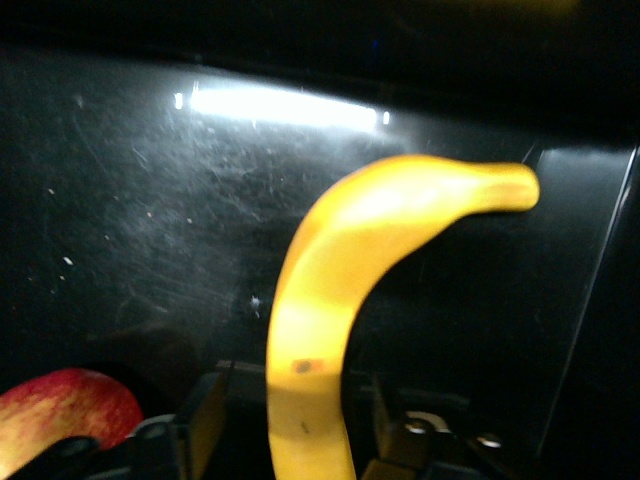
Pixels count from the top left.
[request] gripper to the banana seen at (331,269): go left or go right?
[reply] Right
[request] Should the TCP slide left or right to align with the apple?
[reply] Left
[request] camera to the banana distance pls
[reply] About 14.4 centimetres
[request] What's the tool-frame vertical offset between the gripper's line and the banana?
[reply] Up by 5.4 centimetres
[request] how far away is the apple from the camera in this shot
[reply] About 15.6 centimetres
